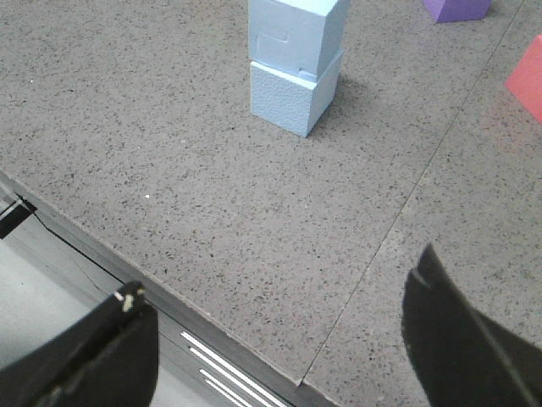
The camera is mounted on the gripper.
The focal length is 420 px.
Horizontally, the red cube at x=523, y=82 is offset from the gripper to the right.
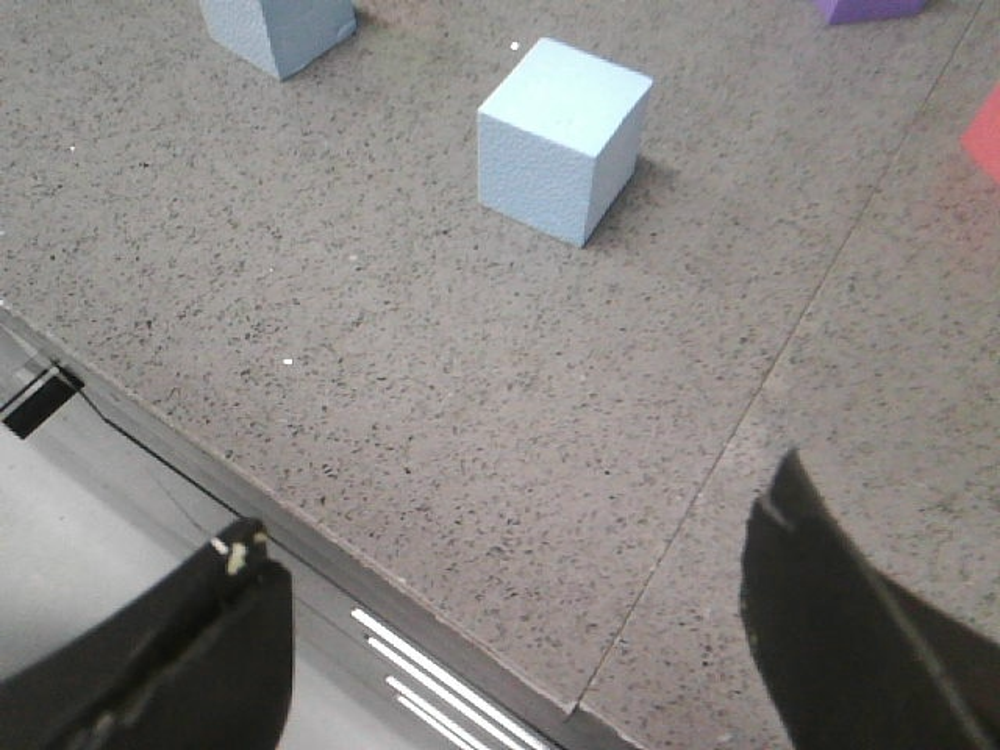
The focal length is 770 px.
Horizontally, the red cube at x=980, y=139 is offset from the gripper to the right.
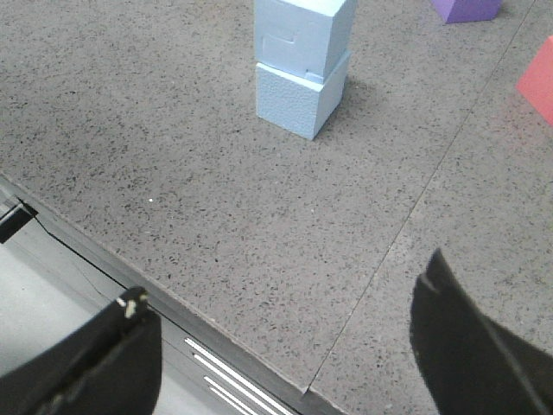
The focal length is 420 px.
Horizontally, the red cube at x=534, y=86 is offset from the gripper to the right.
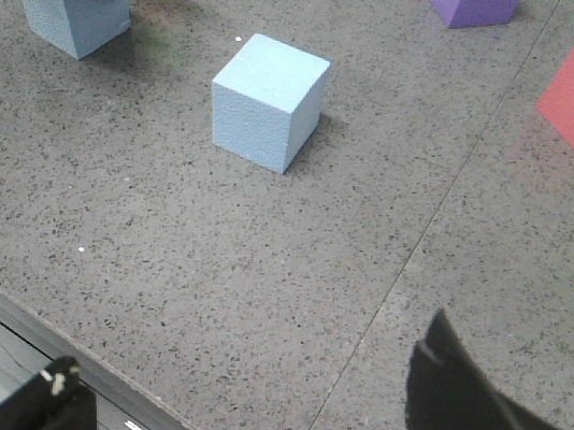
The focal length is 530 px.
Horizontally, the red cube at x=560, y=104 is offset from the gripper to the right.
